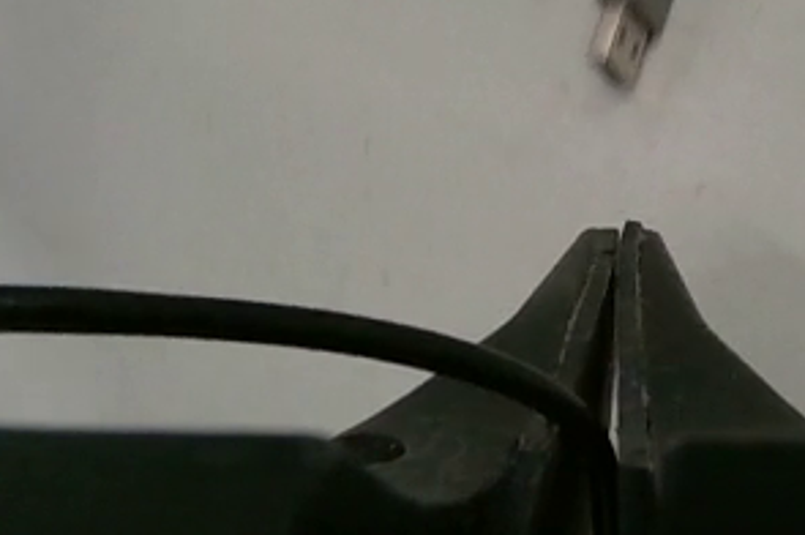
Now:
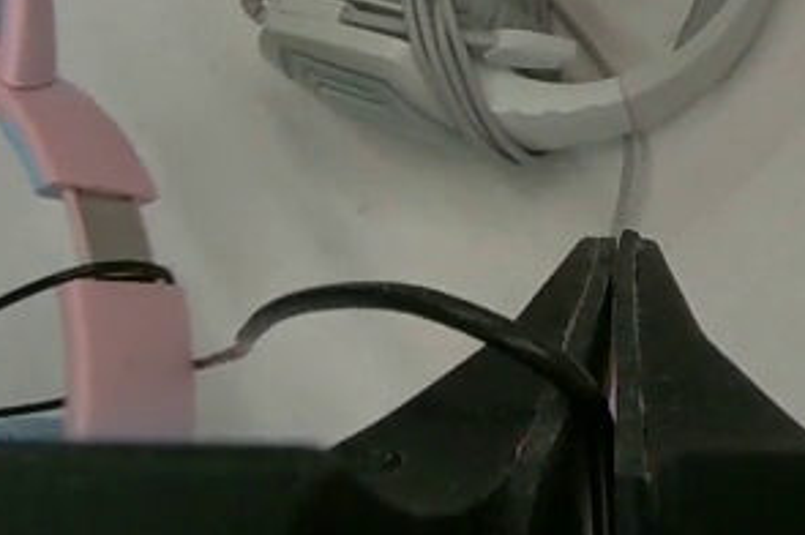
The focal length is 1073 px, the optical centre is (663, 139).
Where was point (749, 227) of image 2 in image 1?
out of view
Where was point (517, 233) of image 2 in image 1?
out of view
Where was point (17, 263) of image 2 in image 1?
out of view
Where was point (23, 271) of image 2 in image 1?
out of view
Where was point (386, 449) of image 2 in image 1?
on the gripper
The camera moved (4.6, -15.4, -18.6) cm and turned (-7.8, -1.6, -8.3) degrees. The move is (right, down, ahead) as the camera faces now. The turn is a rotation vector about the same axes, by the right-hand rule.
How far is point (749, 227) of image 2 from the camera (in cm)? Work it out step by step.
Same point in image 1: out of view, so can't triangulate
Estimated depth: about 40.1 cm
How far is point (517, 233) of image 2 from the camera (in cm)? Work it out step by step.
Same point in image 1: out of view, so can't triangulate
Estimated depth: about 43.2 cm
